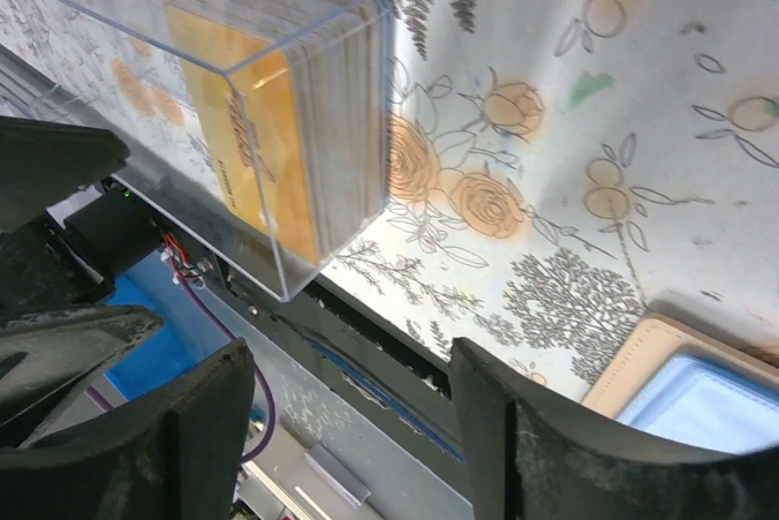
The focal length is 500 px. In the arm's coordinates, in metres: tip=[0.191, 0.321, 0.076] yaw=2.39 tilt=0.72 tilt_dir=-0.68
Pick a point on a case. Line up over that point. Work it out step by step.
Case: pixel (269, 68)
Spot straight below the gripper: (481, 214)
Gap right in the picture ≈ -0.047 m
Gap up in the picture ≈ 0.062 m
Picture right, in the arm's axes = (cos(yaw), sin(yaw)) = (cos(2.39), sin(2.39)) = (-0.731, 0.683)
Picture up, in the arm's axes = (-sin(yaw), cos(yaw)) = (-0.683, -0.731)
Move = gap right × picture right + gap up × picture up = -0.047 × (-0.731, 0.683) + 0.062 × (-0.683, -0.731) = (-0.008, -0.077) m
Goal = tip + move = (0.191, 0.321) + (-0.008, -0.077) = (0.183, 0.244) m
Length of the move = √((-0.008)² + (-0.077)²) = 0.077 m
Lined up before the move (within 0.02 m)? 0.077 ≥ 0.02, so no
